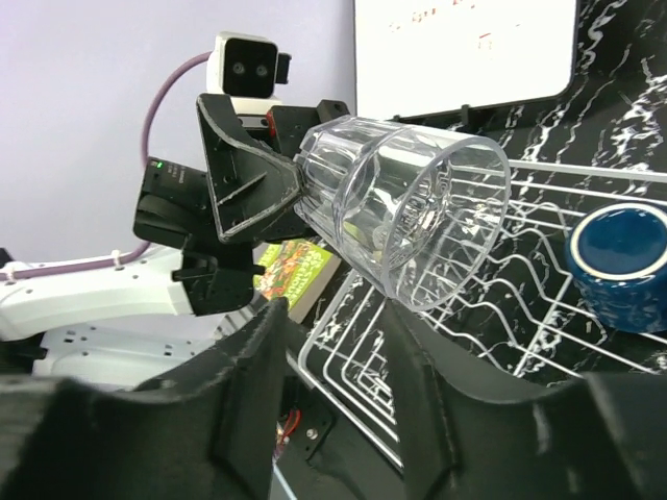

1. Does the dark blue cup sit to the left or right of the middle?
Right
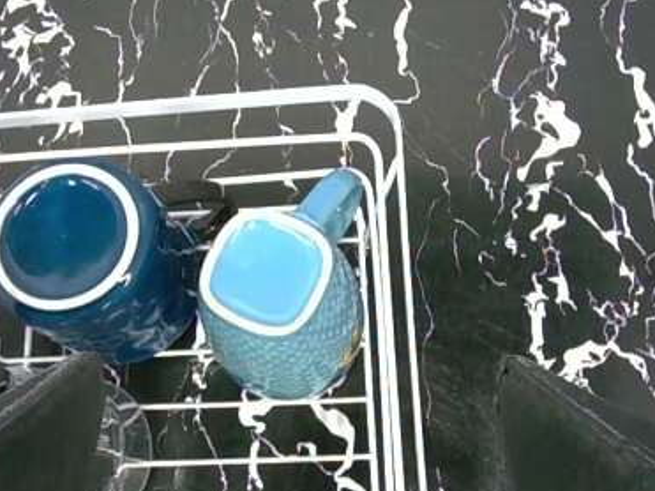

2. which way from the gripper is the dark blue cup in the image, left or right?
Left
